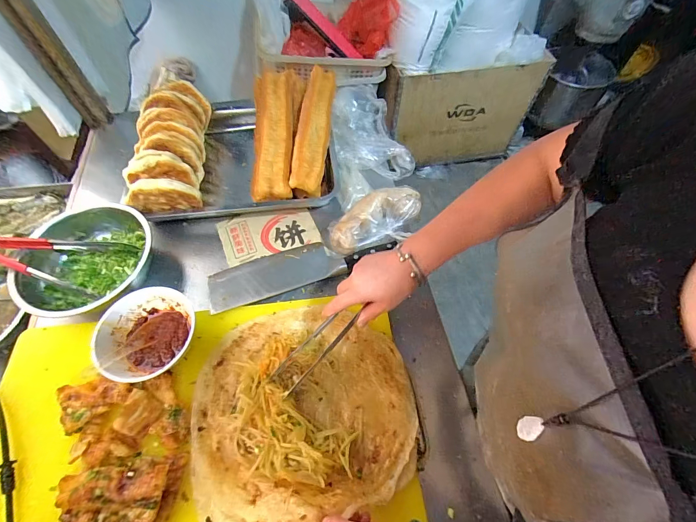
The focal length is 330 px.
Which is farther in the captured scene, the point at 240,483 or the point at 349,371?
the point at 349,371

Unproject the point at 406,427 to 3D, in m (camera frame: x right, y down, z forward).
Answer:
(0.077, 0.219, 0.431)

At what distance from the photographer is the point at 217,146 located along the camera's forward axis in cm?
74.2

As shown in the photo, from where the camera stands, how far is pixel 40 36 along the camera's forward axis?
592mm

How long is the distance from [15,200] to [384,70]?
122.8cm

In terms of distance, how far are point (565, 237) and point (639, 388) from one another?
0.379 feet

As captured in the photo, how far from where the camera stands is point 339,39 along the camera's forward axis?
3.933ft

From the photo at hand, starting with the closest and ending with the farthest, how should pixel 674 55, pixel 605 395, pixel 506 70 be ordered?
1. pixel 605 395
2. pixel 506 70
3. pixel 674 55

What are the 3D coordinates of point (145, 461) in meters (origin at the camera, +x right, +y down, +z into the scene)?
(-0.249, 0.247, 0.404)

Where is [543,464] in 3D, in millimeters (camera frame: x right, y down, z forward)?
(127, 133, 214)

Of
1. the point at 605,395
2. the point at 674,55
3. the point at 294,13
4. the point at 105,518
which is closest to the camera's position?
the point at 605,395

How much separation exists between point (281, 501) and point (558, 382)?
0.314 m

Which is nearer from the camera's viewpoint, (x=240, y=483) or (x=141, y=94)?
(x=240, y=483)

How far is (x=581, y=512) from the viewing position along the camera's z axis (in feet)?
0.599

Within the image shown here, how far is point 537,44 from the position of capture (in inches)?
60.42

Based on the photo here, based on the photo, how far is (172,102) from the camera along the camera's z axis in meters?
0.630

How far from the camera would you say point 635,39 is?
1602 millimetres

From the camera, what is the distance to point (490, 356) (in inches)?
12.54

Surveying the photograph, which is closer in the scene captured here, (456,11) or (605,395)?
(605,395)

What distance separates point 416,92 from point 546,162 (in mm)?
1167

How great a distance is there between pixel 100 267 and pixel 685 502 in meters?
0.707

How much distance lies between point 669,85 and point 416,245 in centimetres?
226.9

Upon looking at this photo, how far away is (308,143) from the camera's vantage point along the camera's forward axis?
0.613 metres
